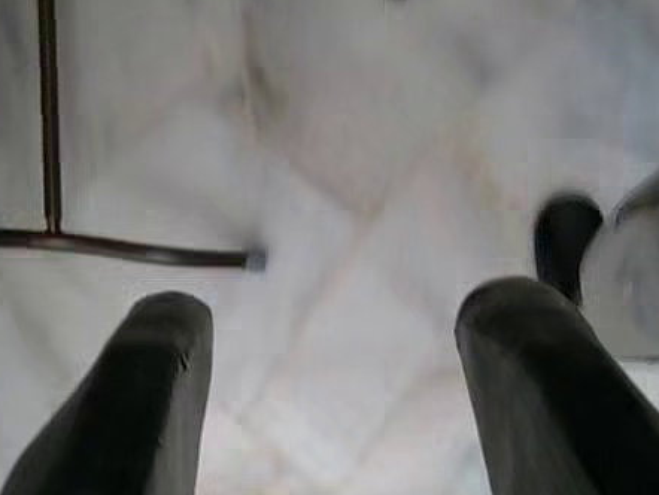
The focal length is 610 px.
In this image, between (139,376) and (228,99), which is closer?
(139,376)

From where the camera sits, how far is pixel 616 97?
605 millimetres

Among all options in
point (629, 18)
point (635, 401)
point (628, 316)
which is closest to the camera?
point (635, 401)

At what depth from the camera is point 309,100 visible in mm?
663

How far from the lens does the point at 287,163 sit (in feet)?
2.211

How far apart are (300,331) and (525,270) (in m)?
0.249

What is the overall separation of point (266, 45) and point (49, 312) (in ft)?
1.448

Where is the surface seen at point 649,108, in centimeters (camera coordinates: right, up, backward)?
(30.4, 13.2, -60.0)

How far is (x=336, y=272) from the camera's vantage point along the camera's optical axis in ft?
2.202

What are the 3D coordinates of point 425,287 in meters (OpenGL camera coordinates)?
(0.103, -0.042, -0.652)

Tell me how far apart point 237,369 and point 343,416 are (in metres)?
0.135

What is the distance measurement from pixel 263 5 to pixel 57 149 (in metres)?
0.267

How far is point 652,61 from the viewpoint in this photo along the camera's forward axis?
0.597 metres

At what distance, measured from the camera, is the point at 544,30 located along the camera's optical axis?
61.2 cm

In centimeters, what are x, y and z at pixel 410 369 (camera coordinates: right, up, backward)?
(8.9, -13.2, -66.0)

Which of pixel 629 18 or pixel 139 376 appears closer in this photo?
pixel 139 376

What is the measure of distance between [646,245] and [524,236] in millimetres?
347

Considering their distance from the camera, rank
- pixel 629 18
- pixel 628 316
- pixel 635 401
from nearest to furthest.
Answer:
pixel 635 401 → pixel 628 316 → pixel 629 18

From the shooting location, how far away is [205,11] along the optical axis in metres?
0.680

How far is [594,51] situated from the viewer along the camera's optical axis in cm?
60.5

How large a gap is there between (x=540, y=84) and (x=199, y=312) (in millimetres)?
593

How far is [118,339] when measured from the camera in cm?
7.9

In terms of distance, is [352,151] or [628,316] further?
[352,151]
